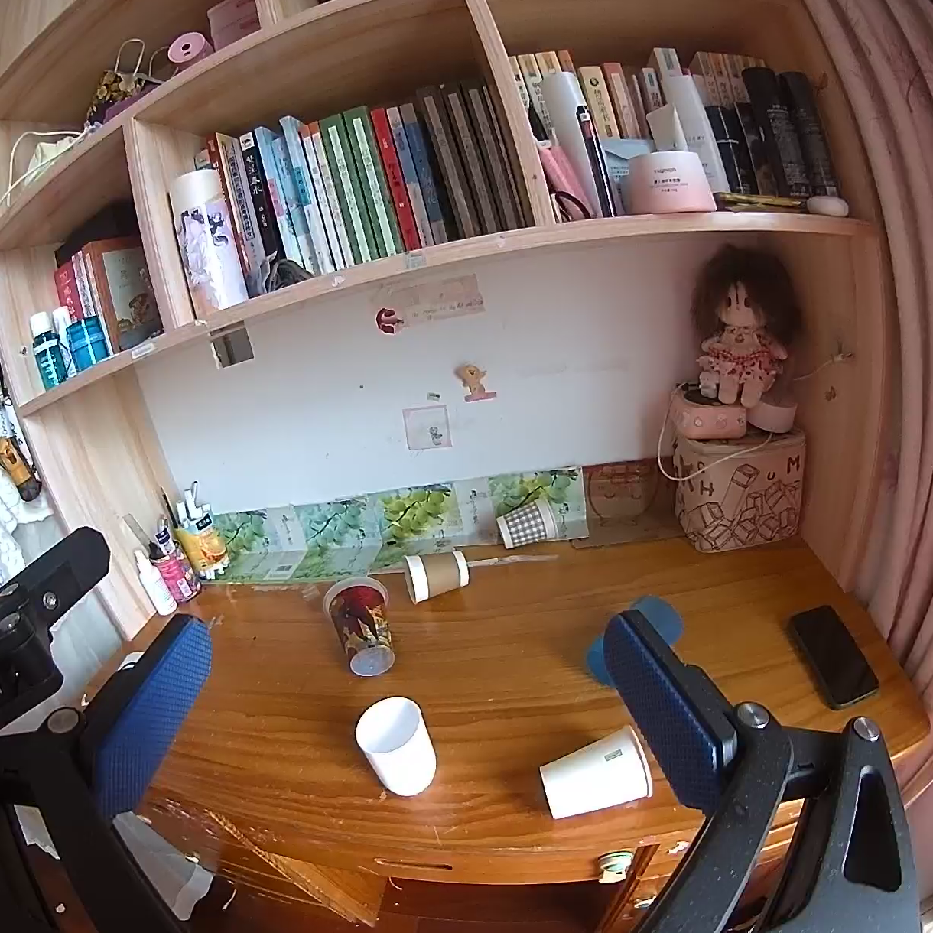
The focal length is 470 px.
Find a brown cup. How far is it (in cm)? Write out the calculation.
Position in the image: (436, 574)
Endpoints: (406, 580), (469, 572)
Size in pixels = sqrt((469 - 406)**2 + (580 - 572)**2) = 64 px
Real size ~ 9.2 cm
Distance from the camera = focal length * real size / size in pixels = 470 * 9.2 / 64 = 67.6 cm
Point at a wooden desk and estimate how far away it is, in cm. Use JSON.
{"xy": [501, 674], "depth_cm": 50.6}
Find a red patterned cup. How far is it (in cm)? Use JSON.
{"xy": [361, 625], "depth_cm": 55.2}
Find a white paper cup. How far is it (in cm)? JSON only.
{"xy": [594, 773], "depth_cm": 30.2}
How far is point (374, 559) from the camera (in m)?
0.809
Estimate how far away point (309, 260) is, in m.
0.519
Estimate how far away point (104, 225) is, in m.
0.561
